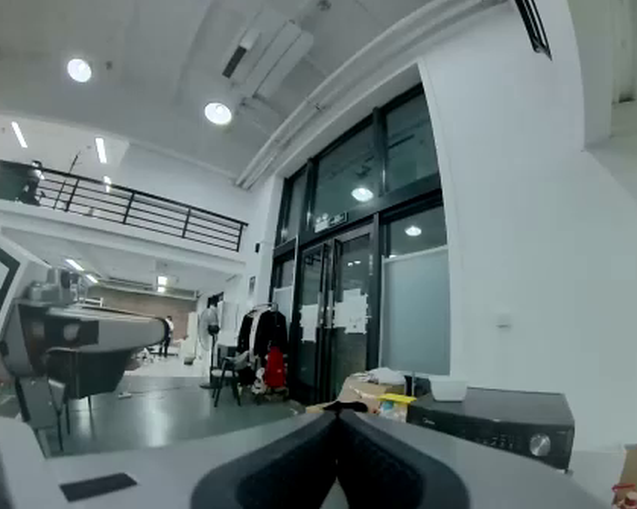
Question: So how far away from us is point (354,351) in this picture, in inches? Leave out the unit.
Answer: 95

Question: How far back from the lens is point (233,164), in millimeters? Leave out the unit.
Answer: 5095

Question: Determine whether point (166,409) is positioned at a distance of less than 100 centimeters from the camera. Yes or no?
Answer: No.

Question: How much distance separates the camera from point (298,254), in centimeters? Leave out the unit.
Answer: 367

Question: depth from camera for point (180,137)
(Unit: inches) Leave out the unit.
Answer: 173

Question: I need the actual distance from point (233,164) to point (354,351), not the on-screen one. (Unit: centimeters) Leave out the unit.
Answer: 473

